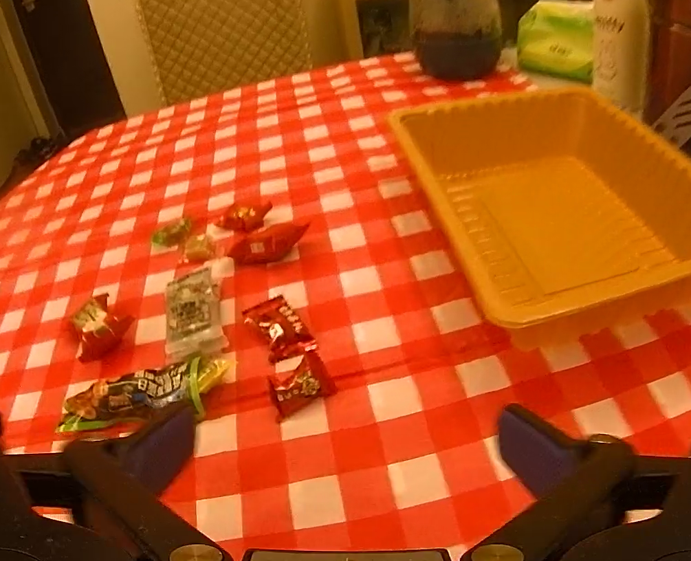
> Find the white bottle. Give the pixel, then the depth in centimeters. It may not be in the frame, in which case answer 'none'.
(619, 34), 47.9 cm
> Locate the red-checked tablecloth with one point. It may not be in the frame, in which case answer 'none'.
(348, 141)
